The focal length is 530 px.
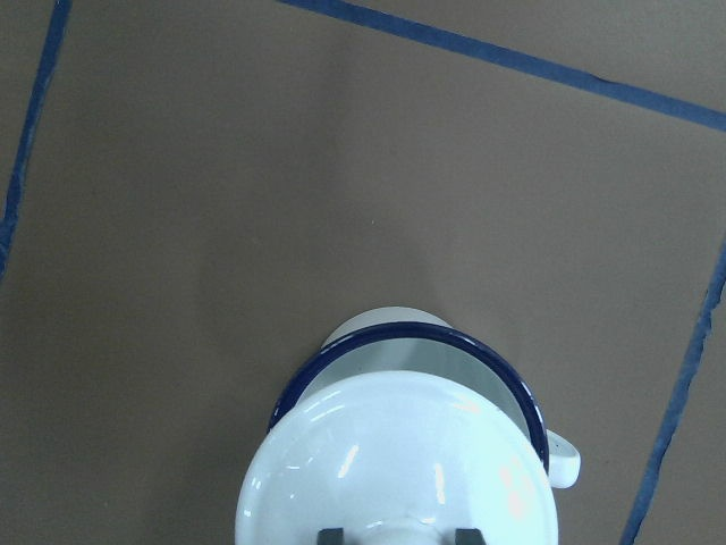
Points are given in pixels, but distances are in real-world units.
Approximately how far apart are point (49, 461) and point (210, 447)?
0.314 feet

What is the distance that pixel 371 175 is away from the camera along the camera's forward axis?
0.970 feet

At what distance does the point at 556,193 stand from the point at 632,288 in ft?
0.23

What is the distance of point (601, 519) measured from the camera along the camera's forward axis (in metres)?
0.31

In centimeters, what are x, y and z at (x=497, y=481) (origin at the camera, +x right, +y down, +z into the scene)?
(4.0, 6.2, 15.9)

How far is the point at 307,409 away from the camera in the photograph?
16.4 cm

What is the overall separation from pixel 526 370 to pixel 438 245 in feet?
0.29

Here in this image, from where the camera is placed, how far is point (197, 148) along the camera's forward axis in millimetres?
296

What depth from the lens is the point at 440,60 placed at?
29.1 cm

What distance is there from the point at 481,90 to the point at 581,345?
0.15 m

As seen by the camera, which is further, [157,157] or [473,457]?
[157,157]

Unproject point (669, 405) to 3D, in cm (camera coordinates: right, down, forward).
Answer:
(17.7, 7.5, 30.4)

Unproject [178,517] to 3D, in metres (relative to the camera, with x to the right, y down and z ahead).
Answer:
(-0.109, 0.142, 0.310)

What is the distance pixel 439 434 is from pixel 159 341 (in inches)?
7.92

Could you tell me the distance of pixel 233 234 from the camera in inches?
11.76

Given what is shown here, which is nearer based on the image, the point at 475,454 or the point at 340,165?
the point at 475,454

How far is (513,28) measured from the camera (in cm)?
28.9

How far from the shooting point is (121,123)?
29.5 cm

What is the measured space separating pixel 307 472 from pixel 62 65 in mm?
268

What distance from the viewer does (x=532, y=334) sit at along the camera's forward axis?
30.1 centimetres

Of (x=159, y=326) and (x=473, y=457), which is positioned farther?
(x=159, y=326)
